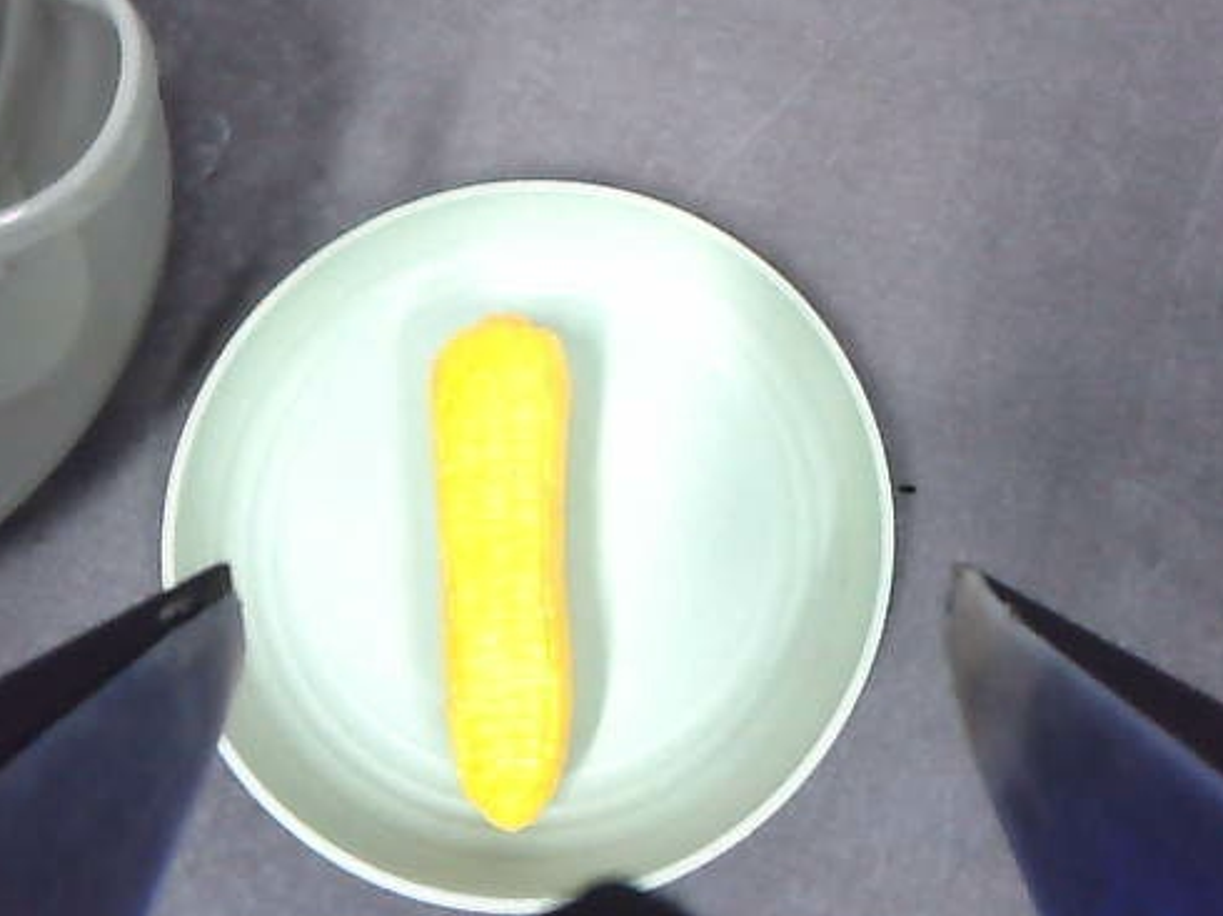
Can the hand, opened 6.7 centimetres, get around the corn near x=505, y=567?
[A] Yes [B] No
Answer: [A]
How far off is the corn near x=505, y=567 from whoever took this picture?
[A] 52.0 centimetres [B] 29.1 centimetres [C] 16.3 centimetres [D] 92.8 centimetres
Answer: [B]
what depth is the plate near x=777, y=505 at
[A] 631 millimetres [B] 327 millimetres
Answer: [B]
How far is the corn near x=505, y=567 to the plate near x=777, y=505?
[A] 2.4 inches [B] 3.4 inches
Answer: [B]
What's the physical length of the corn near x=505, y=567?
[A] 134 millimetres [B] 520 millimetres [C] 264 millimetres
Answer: [A]
